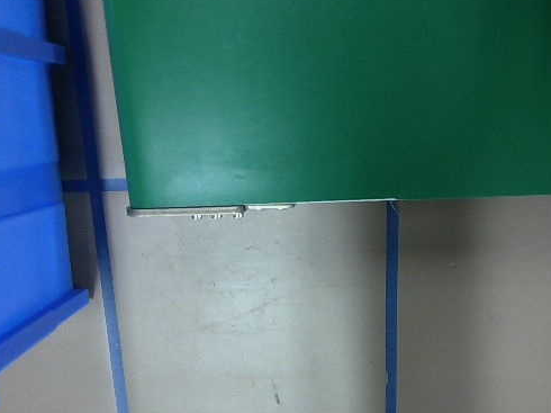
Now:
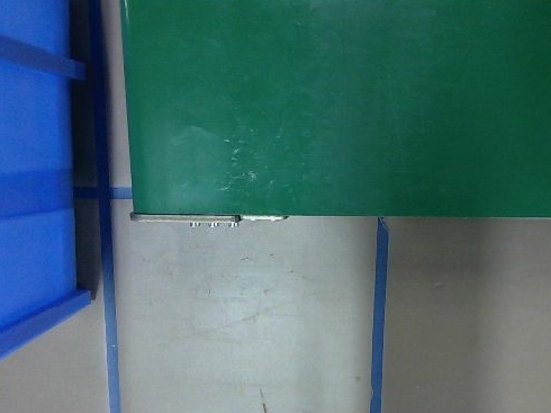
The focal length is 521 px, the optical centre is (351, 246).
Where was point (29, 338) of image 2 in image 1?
[29, 346]
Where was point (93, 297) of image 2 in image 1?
[91, 296]
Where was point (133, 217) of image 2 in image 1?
[130, 212]
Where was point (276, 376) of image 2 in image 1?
[287, 366]
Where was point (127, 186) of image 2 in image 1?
[120, 177]
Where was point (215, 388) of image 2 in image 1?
[225, 382]
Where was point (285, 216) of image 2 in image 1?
[292, 204]
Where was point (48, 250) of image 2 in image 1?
[41, 251]
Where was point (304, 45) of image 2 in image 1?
[305, 18]
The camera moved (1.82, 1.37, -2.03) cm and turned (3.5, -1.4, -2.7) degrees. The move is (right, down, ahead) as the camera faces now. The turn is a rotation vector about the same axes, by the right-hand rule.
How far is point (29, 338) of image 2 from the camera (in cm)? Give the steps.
Match in image 1: (29, 346)
Lens distortion: small
Without the rotation = (29, 346) rotated by (-3.5, 1.4, 2.7) degrees = (37, 363)
Disparity in y = 363 - 338 = 25 px
Pixels from centre = 363 - 246 = 117 px
Depth = (focal length * move down - pixels from centre * move ahead) / disparity = (521 * 1.37 - 117 * (-2.03)) / 25 = (713.77 - (-237.51)) / 25 = 951.28 / 25 = 38.1 cm
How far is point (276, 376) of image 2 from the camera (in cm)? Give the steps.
Match in image 1: (287, 366)
Lens distortion: small
Without the rotation = (287, 366) rotated by (-3.5, 1.4, 2.7) degrees = (293, 397)
Disparity in y = 397 - 376 = 21 px
Pixels from centre = 397 - 246 = 151 px
Depth = (focal length * move down - pixels from centre * move ahead) / disparity = (521 * 1.37 - 151 * (-2.03)) / 21 = (713.77 - (-306.53)) / 21 = 1020.3 / 21 = 48.6 cm
